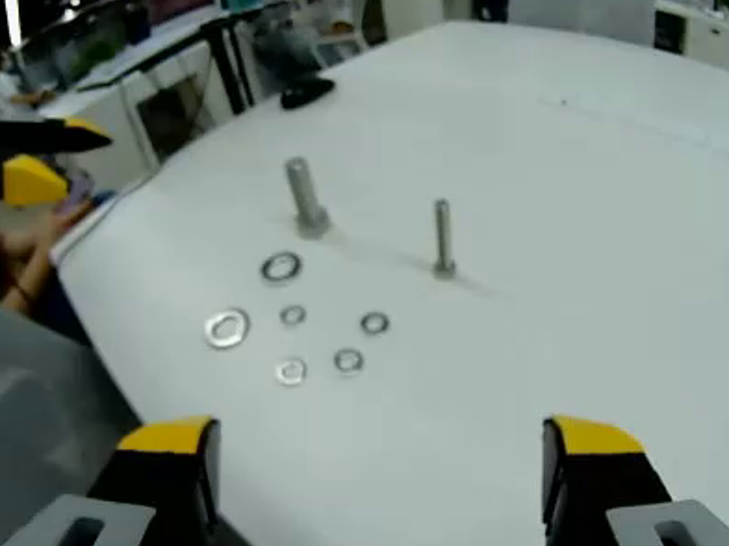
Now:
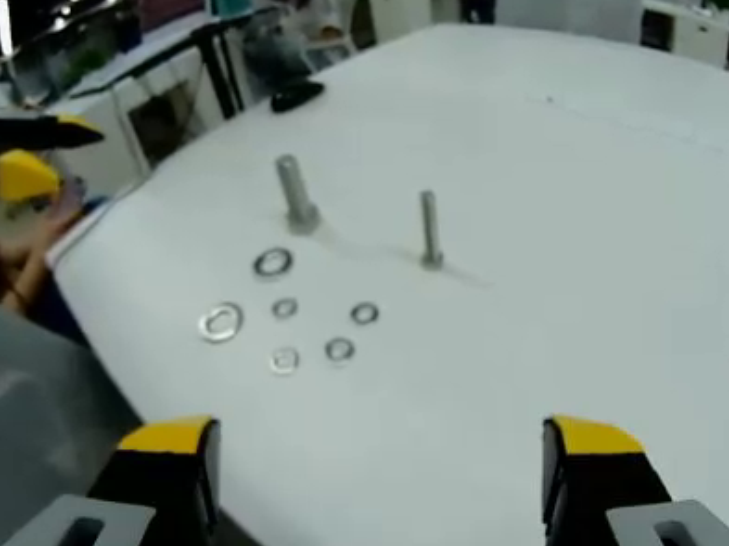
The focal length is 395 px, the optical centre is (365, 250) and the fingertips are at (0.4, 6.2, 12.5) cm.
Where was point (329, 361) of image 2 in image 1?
[337, 371]
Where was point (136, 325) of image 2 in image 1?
[140, 327]
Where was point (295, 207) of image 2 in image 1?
[305, 210]
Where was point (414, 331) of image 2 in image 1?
[424, 341]
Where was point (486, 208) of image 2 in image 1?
[500, 215]
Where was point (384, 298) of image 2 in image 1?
[395, 307]
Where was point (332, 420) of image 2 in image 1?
[340, 432]
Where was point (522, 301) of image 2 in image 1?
[534, 313]
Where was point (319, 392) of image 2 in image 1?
[327, 402]
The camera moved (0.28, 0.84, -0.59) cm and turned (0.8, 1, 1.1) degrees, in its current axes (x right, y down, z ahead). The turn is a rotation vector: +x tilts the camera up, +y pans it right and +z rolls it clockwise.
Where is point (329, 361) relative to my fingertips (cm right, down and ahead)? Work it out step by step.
In image 1: (337, 371)
Lens distortion: small
With the camera's turn undone = (337, 371) rotated by (-0.8, -1, -1.1) degrees = (332, 378)
Parallax in y = 378 - 361 = 17 px
Pixels from centre = 378 - 250 = 128 px
Depth = (focal length * move down - pixels from centre * move ahead) / parallax = (395 * 0.84 - 128 * (-0.59)) / 17 = (331.8 - (-75.52)) / 17 = 407.32 / 17 = 24.0 cm
Right of the camera ~ -2.3 cm
Down from the camera ~ 6.9 cm
Offset = (right, down, depth) - fingertips = (-2.3, 6.9, 24.0) - (0.4, 6.2, 12.5) = (-2.7, 0.7, 11.5) cm
Is that point where the fingertips would close? no
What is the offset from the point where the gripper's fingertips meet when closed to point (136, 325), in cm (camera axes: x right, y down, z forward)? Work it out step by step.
In image 1: (140, 327)
Lens distortion: large, but it mostly cancels out here
With the camera's turn undone = (140, 327) rotated by (-0.8, -1, -1.1) degrees = (132, 338)
Parallax in y = 338 - 325 = 13 px
Pixels from centre = 338 - 250 = 88 px
Depth = (focal length * move down - pixels from centre * move ahead) / parallax = (395 * 0.84 - 88 * (-0.59)) / 13 = (331.8 - (-51.92)) / 13 = 383.72 / 13 = 29.5 cm
Right of the camera ~ -19.7 cm
Down from the camera ~ 6.5 cm
Offset = (right, down, depth) - fingertips = (-19.7, 6.5, 29.5) - (0.4, 6.2, 12.5) = (-20.1, 0.3, 17.0) cm
Is that point where the fingertips would close? no
